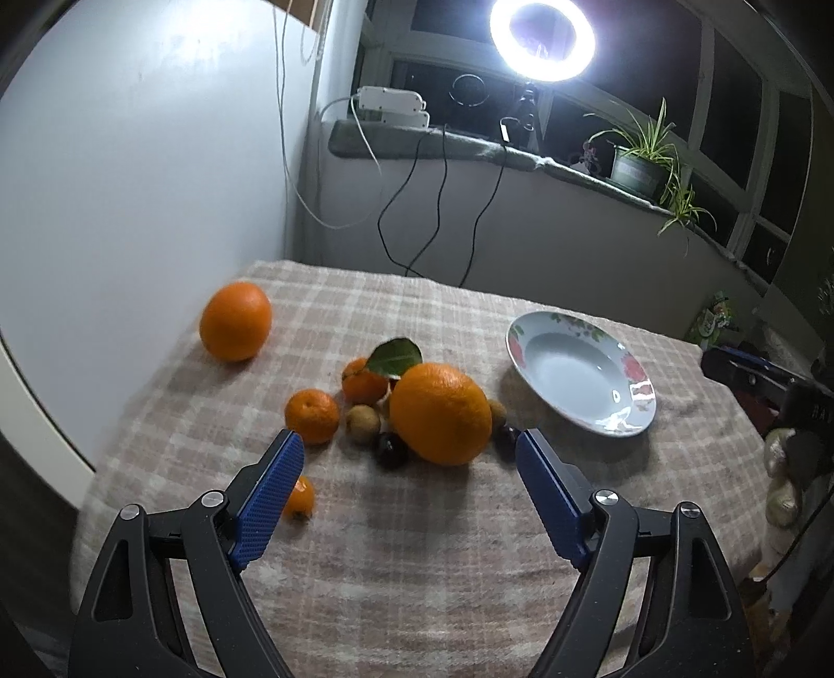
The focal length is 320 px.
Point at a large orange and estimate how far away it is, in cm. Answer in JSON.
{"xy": [441, 415], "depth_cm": 18.2}
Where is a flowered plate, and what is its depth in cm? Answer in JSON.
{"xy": [580, 370], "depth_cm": 31.9}
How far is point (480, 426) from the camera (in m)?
0.187
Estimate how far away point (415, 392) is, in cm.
19.1
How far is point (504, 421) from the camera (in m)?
0.241
